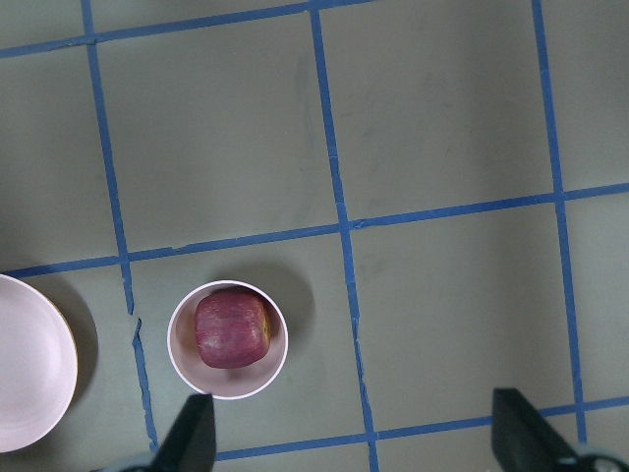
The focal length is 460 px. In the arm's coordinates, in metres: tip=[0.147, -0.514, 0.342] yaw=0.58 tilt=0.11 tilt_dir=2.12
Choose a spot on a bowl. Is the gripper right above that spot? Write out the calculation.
Bowl: at (228, 383)
Spot straight below the gripper: (329, 290)
Gap right in the image ≈ -0.110 m
Gap up in the image ≈ -0.095 m
Image right, in the arm's axes = (cos(yaw), sin(yaw)) = (cos(0.58), sin(0.58)) = (0.836, 0.548)
Image up, in the arm's axes = (-sin(yaw), cos(yaw)) = (-0.548, 0.836)
Move = gap right · image right + gap up · image up = -0.110 · (0.836, 0.548) + (-0.095) · (-0.548, 0.836) = (-0.040, -0.140) m
Goal = tip + move = (0.147, -0.514) + (-0.040, -0.140) = (0.107, -0.654) m
Length of the move = √((-0.040)² + (-0.140)²) = 0.146 m
Lined up (within 0.02 m)? 0.146 ≥ 0.02, so no
